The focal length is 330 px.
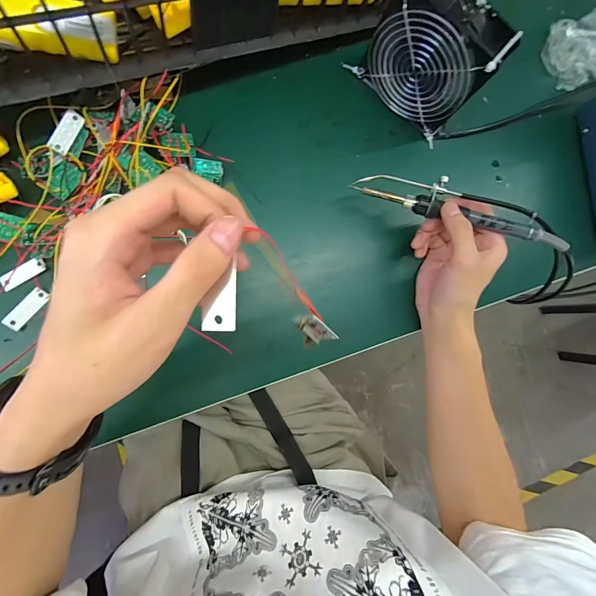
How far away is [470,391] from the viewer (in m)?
0.357

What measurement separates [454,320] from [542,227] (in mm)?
122

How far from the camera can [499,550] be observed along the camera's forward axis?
31.3 cm

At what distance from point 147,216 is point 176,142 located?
238mm

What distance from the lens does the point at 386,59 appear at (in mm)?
347

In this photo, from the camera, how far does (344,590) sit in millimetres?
287

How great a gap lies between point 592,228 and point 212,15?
51.0cm

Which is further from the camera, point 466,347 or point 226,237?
point 466,347

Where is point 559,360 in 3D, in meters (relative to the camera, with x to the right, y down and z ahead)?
(0.953, 0.224, 1.251)

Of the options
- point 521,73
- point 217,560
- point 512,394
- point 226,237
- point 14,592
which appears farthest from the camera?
point 512,394

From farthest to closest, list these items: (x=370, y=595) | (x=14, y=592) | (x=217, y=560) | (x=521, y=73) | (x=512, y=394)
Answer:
1. (x=512, y=394)
2. (x=521, y=73)
3. (x=217, y=560)
4. (x=370, y=595)
5. (x=14, y=592)

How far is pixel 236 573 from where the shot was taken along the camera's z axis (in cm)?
32.1

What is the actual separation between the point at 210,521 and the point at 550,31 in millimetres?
735

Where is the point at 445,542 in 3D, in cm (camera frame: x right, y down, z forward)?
(14.4, 24.0, 33.8)

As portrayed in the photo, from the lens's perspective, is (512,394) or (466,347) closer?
(466,347)

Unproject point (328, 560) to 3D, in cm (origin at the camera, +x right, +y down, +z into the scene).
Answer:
(2.6, 23.8, 30.7)

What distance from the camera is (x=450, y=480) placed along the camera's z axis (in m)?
0.373

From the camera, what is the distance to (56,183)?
313 mm

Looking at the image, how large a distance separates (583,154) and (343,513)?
523mm

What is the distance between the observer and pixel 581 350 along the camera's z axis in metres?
1.183

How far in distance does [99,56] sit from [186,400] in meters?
0.336

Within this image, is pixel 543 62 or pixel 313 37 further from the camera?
pixel 543 62

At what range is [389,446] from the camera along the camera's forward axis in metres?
1.128
